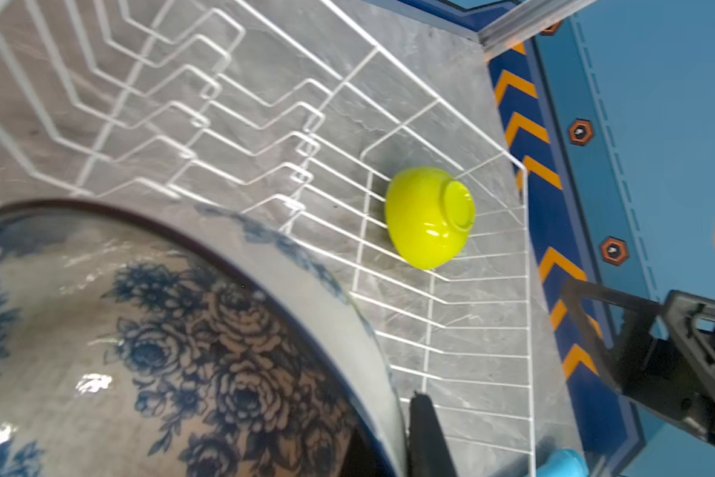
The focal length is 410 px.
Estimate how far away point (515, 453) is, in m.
0.538
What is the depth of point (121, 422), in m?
0.115
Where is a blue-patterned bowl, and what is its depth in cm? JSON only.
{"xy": [147, 380], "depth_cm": 11.6}
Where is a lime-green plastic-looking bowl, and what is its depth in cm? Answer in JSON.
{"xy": [430, 209], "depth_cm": 42.1}
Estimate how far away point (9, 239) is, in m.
0.088
